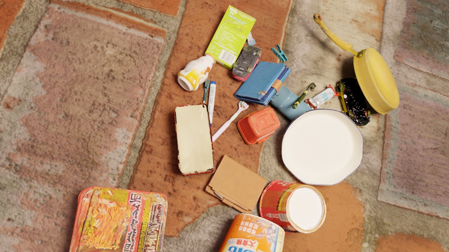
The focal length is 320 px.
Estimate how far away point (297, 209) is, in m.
0.73
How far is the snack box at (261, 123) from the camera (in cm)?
83.1
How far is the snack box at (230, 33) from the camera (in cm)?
88.4
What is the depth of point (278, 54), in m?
0.93
